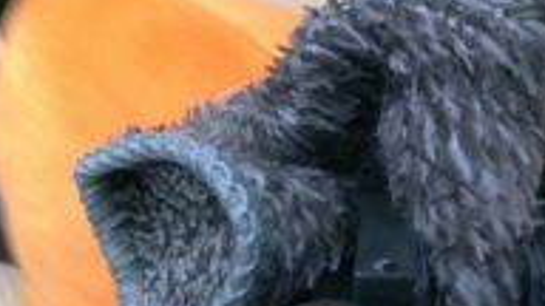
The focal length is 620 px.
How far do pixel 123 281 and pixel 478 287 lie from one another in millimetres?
57

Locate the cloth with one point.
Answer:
[461, 165]

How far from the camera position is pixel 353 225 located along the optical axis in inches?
3.46

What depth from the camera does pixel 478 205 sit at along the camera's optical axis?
0.245 feet

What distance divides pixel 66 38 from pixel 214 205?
3.27 inches

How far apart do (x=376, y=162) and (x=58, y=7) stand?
0.103 m

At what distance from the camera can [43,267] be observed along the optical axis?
5.41 inches

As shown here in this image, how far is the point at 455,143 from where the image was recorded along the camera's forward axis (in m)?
0.077

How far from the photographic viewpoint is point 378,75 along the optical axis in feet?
0.279

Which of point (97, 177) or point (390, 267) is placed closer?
point (390, 267)

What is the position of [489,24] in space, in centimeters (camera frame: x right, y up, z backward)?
(2.8, 1.7, -7.6)

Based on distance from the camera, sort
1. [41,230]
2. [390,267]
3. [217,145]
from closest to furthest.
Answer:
[390,267]
[217,145]
[41,230]

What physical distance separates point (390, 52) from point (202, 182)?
0.033 m

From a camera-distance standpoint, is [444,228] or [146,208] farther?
[146,208]

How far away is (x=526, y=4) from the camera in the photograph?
0.077m

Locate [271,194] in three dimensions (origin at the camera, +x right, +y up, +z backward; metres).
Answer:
(0.000, -0.006, -0.085)

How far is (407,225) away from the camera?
0.080 meters

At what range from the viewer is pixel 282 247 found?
0.084m
